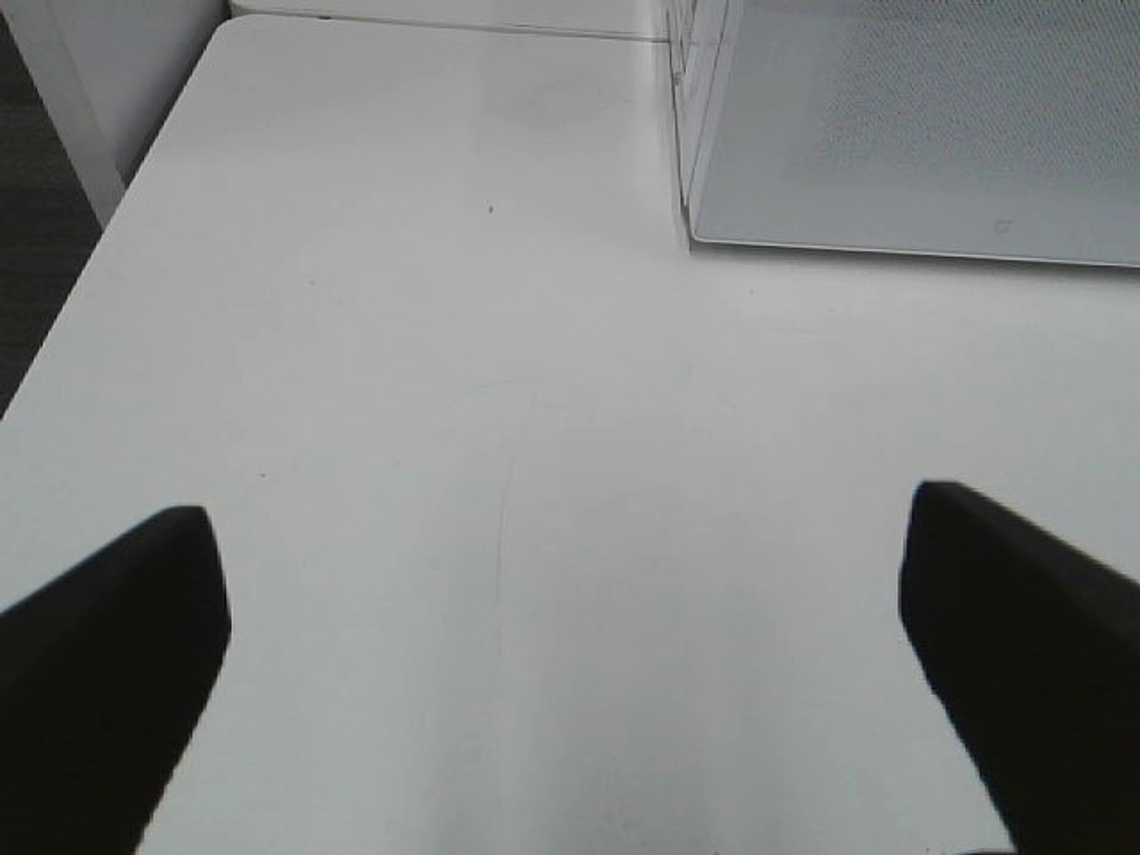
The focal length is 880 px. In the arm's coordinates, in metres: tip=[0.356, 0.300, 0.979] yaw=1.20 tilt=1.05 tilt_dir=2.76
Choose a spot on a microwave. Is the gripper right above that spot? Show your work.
Microwave: at (909, 125)
Going straight down, the gripper lands: below the picture
Offset right in the picture ~ 0.187 m
Offset up in the picture ~ 0.347 m
Picture right, in the arm's axes = (cos(yaw), sin(yaw)) = (cos(1.20), sin(1.20)) = (0.362, 0.932)
Picture up, in the arm's axes = (-sin(yaw), cos(yaw)) = (-0.932, 0.362)
Move = offset right * picture right + offset up * picture up = 0.187 * (0.362, 0.932) + 0.347 * (-0.932, 0.362) = (-0.256, 0.300) m
Target = tip + move = (0.356, 0.300) + (-0.256, 0.300) = (0.100, 0.600) m
Distance to move = sqrt((-0.256)**2 + 0.300**2) = 0.394 m
Lined up (within 0.02 m)? 0.394 >= 0.02, so no
